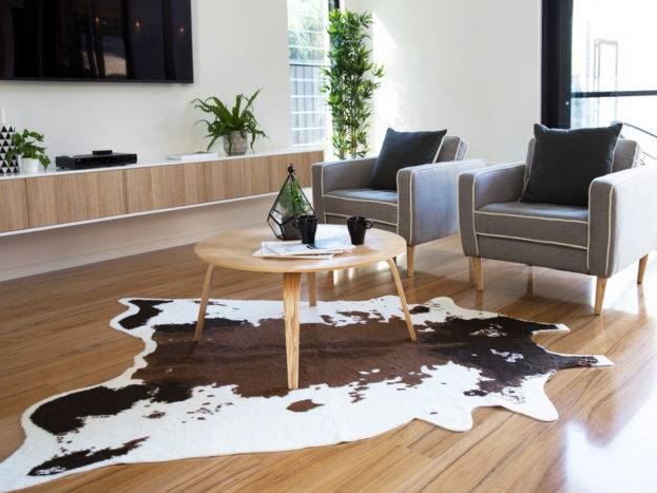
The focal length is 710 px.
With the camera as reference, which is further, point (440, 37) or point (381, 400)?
point (440, 37)

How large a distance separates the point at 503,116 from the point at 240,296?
2.87m

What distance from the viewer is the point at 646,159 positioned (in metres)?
4.88

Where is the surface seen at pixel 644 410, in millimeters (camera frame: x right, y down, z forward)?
(988, 510, 2218)

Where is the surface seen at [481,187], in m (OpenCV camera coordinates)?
(0.79, -0.30, 3.65)

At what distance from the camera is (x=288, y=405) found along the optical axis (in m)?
2.28

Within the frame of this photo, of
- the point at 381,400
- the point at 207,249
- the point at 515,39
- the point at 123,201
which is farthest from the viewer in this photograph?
the point at 515,39

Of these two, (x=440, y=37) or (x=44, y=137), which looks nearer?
(x=44, y=137)

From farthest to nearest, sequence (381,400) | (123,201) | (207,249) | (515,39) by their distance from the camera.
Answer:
(515,39)
(123,201)
(207,249)
(381,400)

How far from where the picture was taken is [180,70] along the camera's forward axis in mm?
4948

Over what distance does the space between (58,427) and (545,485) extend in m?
1.43

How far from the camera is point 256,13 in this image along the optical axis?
18.0ft

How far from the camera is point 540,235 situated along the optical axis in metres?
3.35

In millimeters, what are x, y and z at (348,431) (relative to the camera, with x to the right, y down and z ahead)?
(60, 550, 2112)

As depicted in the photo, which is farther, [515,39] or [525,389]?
[515,39]

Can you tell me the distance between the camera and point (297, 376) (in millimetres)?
2453

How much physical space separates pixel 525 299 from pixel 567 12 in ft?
8.63

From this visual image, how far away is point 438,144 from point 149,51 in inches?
80.6

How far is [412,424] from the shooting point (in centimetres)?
216

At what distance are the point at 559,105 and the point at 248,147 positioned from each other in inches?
91.5

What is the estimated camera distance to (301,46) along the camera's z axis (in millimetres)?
6128

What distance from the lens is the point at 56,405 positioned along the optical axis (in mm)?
2333

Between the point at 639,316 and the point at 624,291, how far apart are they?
16.3 inches
